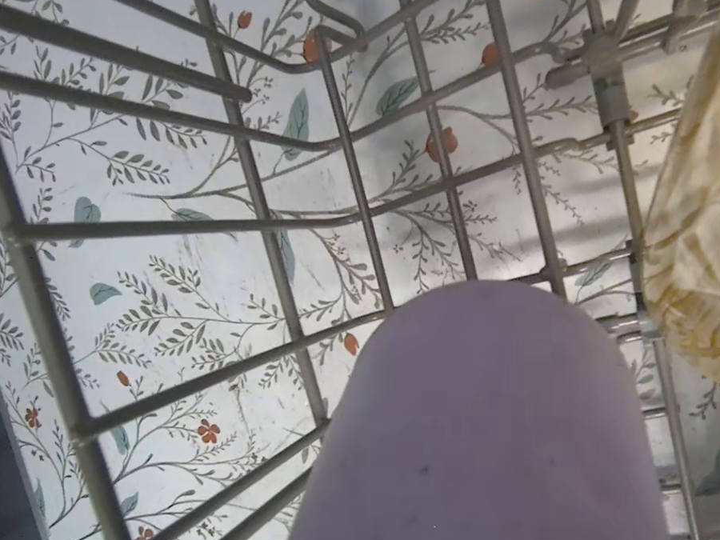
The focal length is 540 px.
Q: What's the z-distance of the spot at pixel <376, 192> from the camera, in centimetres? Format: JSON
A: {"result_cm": 26.7}
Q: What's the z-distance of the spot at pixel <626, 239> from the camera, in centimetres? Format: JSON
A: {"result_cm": 21.2}
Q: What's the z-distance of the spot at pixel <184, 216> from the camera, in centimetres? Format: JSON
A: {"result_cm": 32.0}
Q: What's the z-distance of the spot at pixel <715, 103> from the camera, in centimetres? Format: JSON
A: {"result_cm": 6.5}
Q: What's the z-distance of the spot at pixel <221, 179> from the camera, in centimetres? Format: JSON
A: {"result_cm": 30.7}
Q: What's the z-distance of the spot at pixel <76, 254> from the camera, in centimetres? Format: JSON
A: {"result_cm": 36.0}
